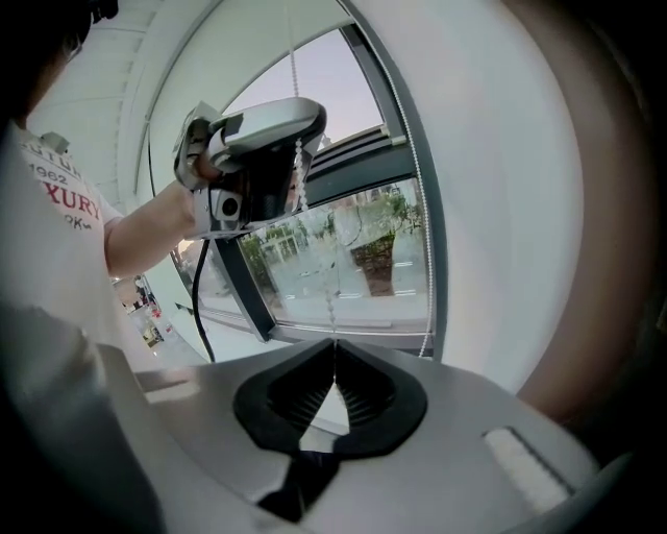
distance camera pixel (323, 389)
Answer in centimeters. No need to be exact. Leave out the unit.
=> 9
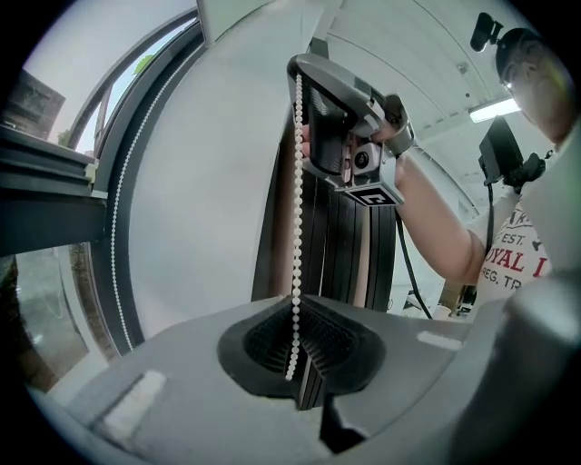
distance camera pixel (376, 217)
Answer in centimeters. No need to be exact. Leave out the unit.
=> 41
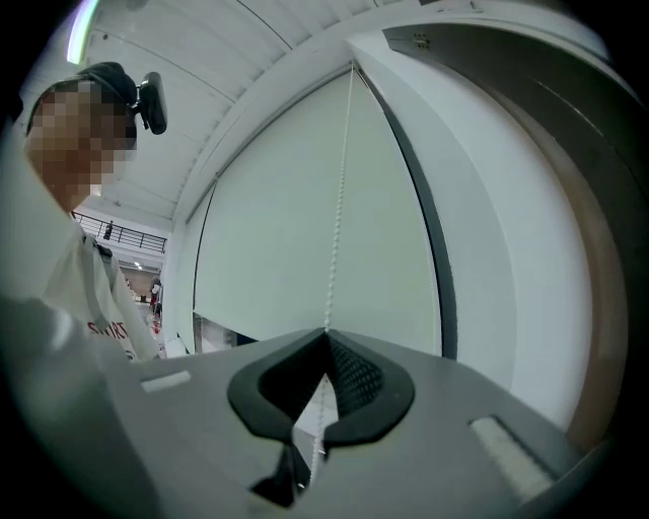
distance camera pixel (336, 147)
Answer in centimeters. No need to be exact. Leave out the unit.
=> 48
